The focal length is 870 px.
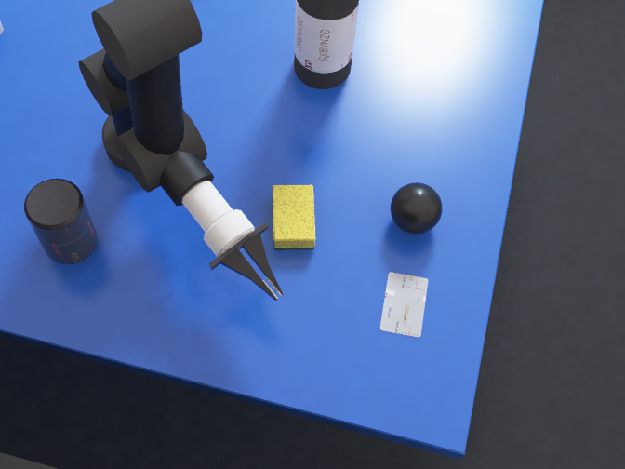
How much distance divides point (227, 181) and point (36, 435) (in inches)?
29.47

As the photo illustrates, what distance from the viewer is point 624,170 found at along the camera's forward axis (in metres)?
1.99

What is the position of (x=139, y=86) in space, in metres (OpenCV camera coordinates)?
(-0.190, -0.164, 0.958)

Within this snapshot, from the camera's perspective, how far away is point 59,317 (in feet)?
3.73

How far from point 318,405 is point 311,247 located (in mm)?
218

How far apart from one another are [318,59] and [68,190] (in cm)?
40.7

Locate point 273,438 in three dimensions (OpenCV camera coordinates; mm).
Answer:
(-75, 394, 1683)

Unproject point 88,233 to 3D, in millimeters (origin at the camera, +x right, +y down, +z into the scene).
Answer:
(-294, -2, 1142)

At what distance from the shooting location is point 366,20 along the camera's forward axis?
4.554 ft

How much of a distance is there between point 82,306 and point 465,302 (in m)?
0.51

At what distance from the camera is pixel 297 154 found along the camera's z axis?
126.8 cm

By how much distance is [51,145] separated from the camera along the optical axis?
1259mm

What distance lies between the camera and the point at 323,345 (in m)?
1.14

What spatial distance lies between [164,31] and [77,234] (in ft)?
1.12

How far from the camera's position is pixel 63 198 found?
109.5cm

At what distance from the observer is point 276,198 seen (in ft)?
3.93

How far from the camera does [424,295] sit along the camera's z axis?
1.17 metres
